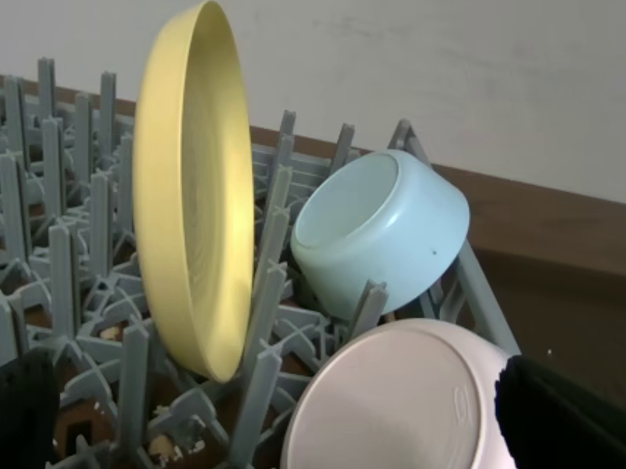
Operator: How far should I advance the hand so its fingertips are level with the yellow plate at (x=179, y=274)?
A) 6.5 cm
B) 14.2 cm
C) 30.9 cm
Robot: A) 6.5 cm
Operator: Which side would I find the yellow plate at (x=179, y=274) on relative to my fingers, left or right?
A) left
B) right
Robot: A) left
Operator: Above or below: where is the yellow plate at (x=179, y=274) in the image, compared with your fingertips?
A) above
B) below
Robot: A) above
